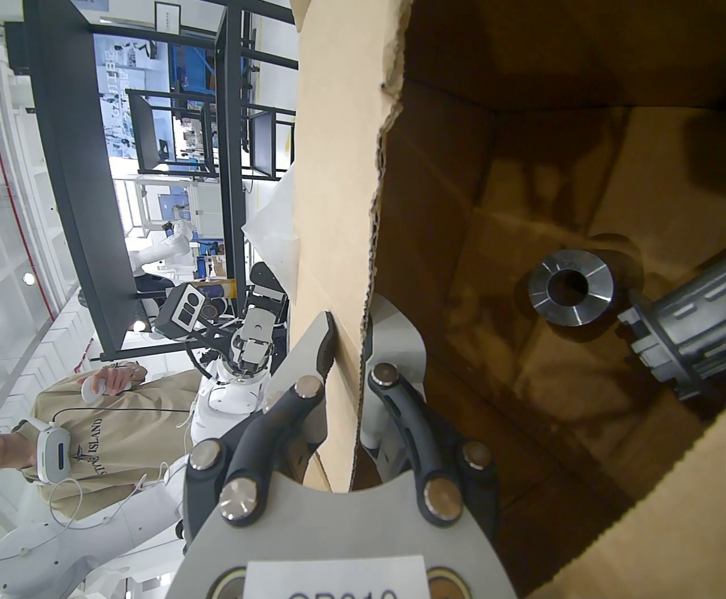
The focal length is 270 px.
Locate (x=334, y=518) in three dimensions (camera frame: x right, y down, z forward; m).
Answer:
(-0.004, 0.044, 0.057)

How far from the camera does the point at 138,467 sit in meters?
0.757

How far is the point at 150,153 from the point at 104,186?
87.1cm

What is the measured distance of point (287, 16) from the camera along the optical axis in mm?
504

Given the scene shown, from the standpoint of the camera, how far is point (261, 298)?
1.195 ft

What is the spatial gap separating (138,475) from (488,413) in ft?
3.145

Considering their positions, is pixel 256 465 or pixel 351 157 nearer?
pixel 256 465

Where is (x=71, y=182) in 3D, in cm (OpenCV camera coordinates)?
(-56.8, -25.1, 51.3)

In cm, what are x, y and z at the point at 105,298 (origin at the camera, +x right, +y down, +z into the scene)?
(-60.9, -1.9, 65.5)

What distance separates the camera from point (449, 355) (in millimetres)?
289

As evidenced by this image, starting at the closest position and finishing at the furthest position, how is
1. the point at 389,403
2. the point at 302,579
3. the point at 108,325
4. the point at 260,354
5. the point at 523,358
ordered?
1. the point at 302,579
2. the point at 389,403
3. the point at 523,358
4. the point at 260,354
5. the point at 108,325

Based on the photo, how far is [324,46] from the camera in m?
0.104

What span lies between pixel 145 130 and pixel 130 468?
4.708ft

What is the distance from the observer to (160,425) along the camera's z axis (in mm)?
811

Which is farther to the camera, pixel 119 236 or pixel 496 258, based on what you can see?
pixel 119 236

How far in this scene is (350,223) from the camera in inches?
3.64

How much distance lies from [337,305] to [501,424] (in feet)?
0.684

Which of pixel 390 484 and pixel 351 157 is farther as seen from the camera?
pixel 351 157

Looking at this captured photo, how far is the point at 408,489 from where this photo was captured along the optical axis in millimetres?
61

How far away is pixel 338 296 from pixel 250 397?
40.0 cm

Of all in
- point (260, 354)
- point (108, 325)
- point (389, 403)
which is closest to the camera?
point (389, 403)

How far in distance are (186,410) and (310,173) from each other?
0.953 metres

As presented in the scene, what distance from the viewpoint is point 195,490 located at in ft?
0.200
